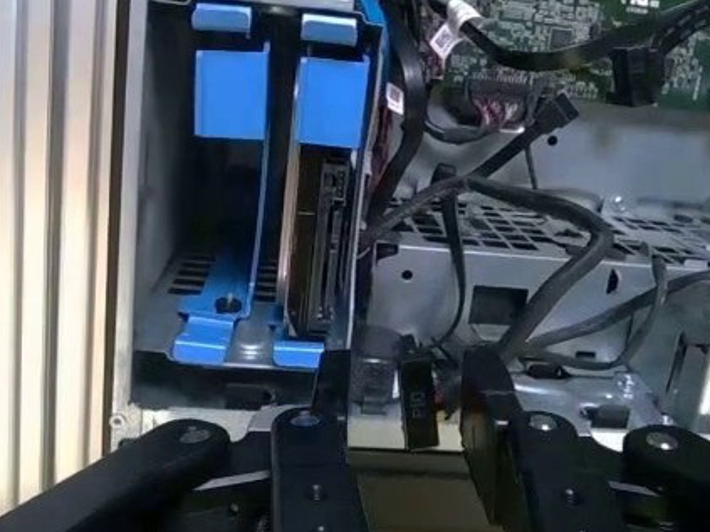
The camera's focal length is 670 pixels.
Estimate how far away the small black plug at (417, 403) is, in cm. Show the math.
True size ~ 2.4 cm
Edge pixels: (414, 353), (421, 448)
Size in the image = sqrt((421 - 414)**2 + (448 - 353)**2) = 95 px
Depth = focal length * true size / size in the image = 670 * 2.4 / 95 = 16.9 cm
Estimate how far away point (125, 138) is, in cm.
18.8
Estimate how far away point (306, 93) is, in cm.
19.9
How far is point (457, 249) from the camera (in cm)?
26.9
